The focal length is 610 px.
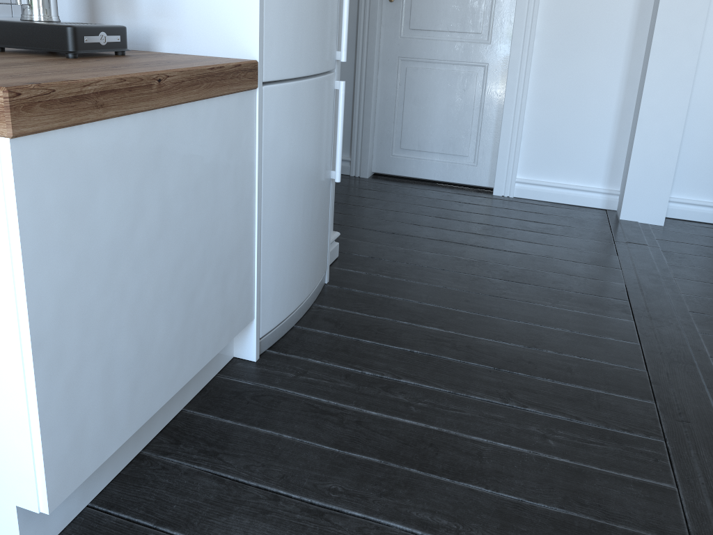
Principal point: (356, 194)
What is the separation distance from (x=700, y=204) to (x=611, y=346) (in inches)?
70.6

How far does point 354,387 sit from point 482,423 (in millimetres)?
361

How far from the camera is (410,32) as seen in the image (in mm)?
3729

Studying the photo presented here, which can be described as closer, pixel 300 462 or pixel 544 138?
pixel 300 462

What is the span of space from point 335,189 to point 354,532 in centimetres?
253

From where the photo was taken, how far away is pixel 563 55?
11.3 feet

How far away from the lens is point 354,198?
3512 millimetres

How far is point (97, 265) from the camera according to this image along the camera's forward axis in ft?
3.59

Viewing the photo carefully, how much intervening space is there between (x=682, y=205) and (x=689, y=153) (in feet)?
0.96

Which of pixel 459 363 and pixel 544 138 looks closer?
pixel 459 363

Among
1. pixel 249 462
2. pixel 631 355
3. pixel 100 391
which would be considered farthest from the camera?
pixel 631 355

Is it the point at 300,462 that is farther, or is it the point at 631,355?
the point at 631,355

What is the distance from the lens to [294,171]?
1.85 m

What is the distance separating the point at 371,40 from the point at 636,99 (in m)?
1.55

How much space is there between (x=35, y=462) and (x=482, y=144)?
3116 millimetres

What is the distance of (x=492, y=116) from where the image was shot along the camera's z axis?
3699mm

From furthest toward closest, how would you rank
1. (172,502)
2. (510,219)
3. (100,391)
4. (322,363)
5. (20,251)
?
(510,219) → (322,363) → (172,502) → (100,391) → (20,251)

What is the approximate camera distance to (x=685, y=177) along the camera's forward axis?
3410 mm

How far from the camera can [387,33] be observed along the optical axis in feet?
12.4

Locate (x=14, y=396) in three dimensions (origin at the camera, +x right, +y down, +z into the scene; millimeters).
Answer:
(-561, 332, 1007)

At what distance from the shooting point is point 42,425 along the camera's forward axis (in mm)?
1018

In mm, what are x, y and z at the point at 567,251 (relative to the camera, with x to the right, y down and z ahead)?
(982, 268, 2857)

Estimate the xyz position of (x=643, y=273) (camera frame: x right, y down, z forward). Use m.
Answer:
(1.23, 0.34, 2.64)
